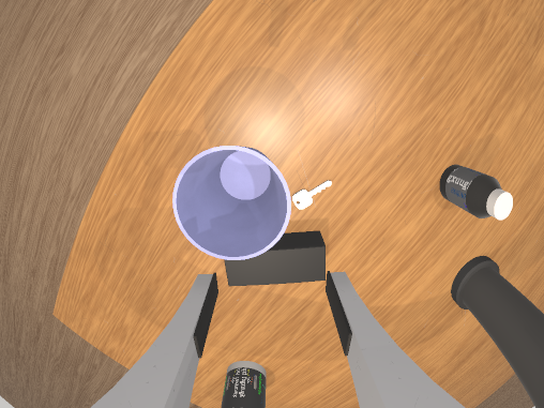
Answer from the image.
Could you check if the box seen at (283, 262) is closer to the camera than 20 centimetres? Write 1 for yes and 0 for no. 0
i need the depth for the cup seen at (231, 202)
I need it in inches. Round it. 12 inches
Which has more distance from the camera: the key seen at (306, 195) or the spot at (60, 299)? the spot at (60, 299)
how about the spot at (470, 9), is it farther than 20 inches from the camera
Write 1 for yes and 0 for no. 0
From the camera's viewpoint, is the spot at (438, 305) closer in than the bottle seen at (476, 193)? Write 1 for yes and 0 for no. 0
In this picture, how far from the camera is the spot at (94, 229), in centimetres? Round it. 34 centimetres
